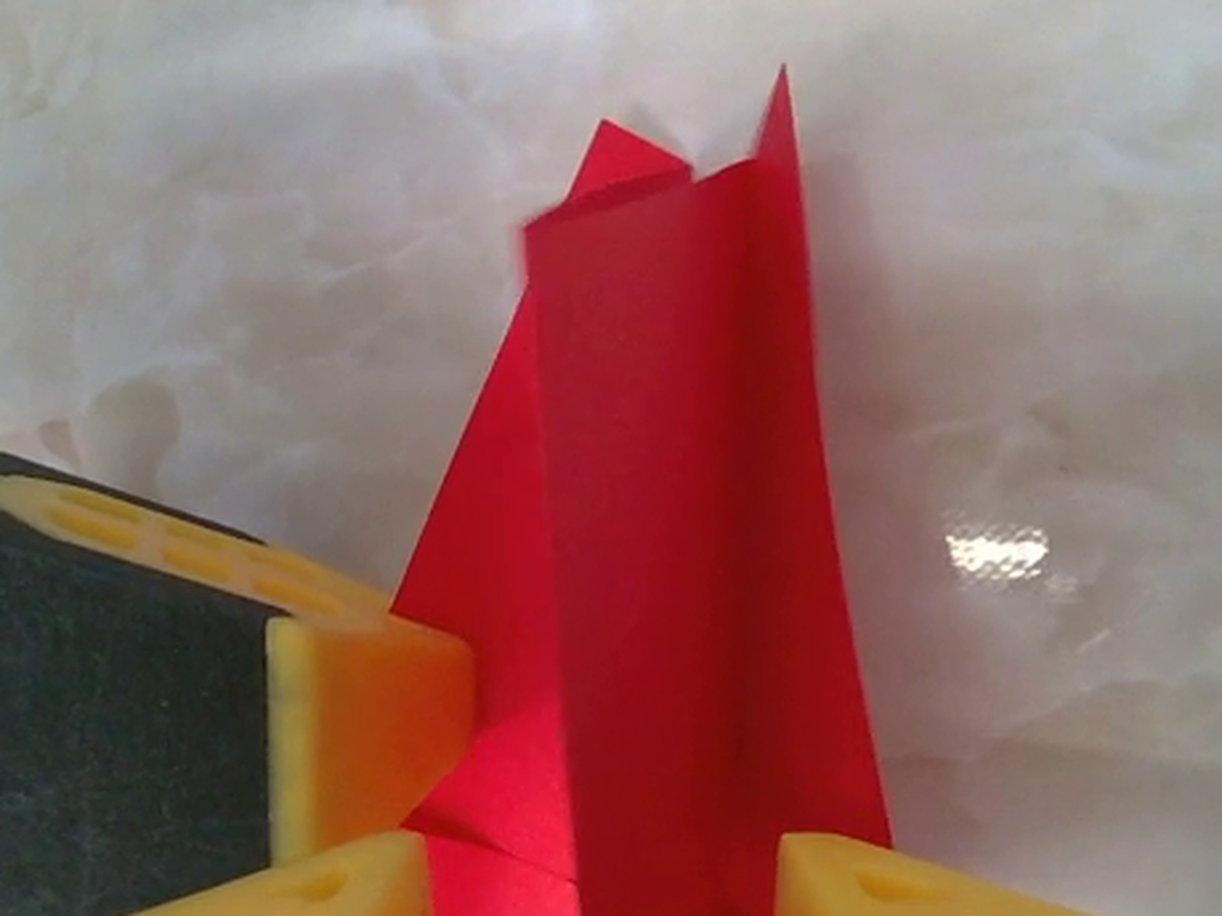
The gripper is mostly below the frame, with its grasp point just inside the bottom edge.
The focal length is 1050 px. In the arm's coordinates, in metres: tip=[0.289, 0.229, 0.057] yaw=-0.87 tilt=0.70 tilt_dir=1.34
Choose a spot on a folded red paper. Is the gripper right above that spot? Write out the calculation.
Folded red paper: pixel (678, 455)
Spot straight below the gripper: (682, 839)
Gap right in the picture: about 0.001 m
Gap up in the picture: about 0.041 m
Picture right, in the arm's axes = (cos(yaw), sin(yaw)) = (cos(-0.87), sin(-0.87)) = (0.645, -0.764)
Picture up, in the arm's axes = (-sin(yaw), cos(yaw)) = (0.764, 0.645)
Move = gap right * picture right + gap up * picture up = 0.001 * (0.645, -0.764) + 0.041 * (0.764, 0.645) = (0.032, 0.026) m
Goal = tip + move = (0.289, 0.229) + (0.032, 0.026) = (0.321, 0.255) m
Distance to move = sqrt(0.032^2 + 0.026^2) = 0.041 m
Lined up (within 0.02 m)? 0.041 >= 0.02, so no
